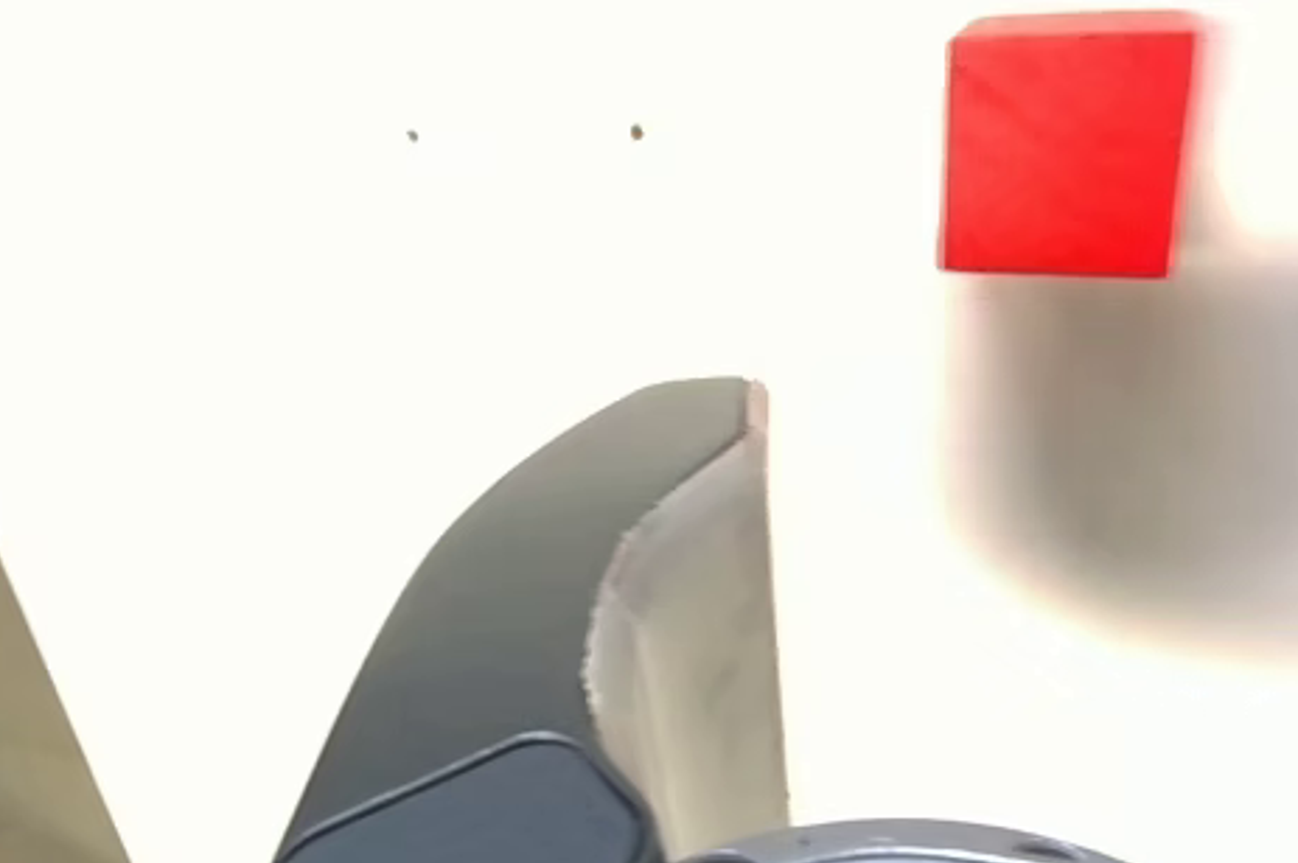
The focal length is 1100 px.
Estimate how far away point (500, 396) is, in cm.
29.3
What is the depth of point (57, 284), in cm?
32.0
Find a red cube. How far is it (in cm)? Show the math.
Pixel: (1072, 144)
Edge pixels: (946, 139), (1190, 147)
Size in the image = √((1190 − 946)² + (147 − 139)²) = 244 px
Real size ≈ 4.0 cm
Distance = focal length × real size / size in the image = 1100 × 4.0 / 244 = 18.0 cm
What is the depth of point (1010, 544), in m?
0.269
